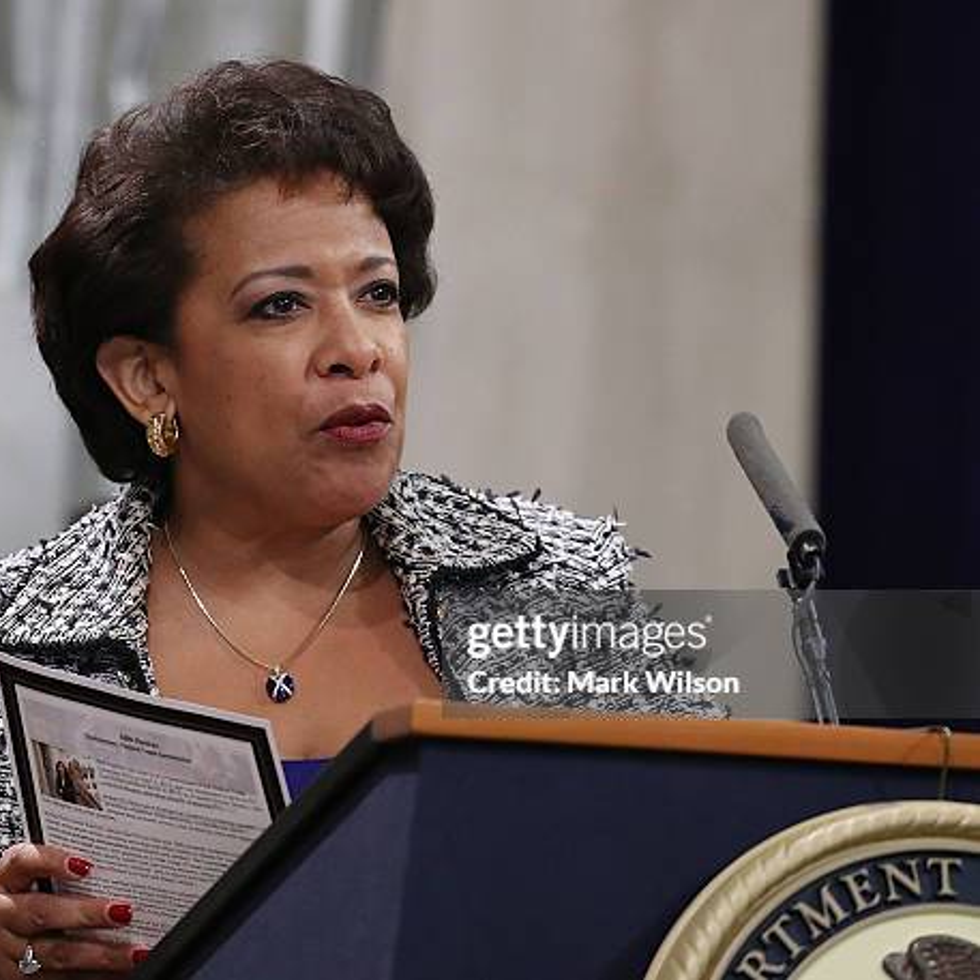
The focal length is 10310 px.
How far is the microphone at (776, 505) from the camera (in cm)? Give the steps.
Edge pixels: (746, 412), (813, 586)
True span across the view ≈ 9.1 cm
Span in the image = √((813 − 746)² + (586 − 412)²) = 186 px
Distance = focal length × true span / span in the image = 10310 × 9.1 / 186 = 504.4 cm
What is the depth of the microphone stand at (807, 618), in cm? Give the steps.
Edge pixels: (802, 533), (820, 723)
True span across the view ≈ 9.1 cm
Span in the image = √((820 − 802)² + (723 − 533)²) = 191 px
Distance = focal length × true span / span in the image = 10310 × 9.1 / 191 = 491.2 cm
